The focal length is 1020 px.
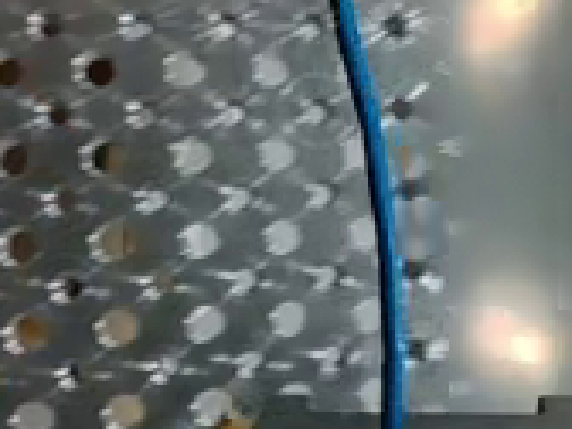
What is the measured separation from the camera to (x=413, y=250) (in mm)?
251

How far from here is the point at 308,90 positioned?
0.823ft

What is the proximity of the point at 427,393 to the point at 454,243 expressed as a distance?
3.8 centimetres

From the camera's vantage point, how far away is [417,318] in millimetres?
249

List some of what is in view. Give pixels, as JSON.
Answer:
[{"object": "thin blue cable", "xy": [376, 161]}]

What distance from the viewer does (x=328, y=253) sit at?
24.9cm

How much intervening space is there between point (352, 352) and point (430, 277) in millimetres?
27

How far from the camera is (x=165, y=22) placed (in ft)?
0.817

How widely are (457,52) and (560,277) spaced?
0.062 metres

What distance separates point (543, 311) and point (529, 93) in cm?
5.5

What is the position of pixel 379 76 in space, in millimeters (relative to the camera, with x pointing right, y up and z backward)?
(23, 33, -252)

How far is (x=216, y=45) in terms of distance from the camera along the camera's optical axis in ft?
0.819

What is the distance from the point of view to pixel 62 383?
242mm

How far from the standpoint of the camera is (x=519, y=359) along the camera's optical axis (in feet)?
0.824

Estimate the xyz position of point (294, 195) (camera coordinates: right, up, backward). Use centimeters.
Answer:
(0.2, 0.4, -24.9)
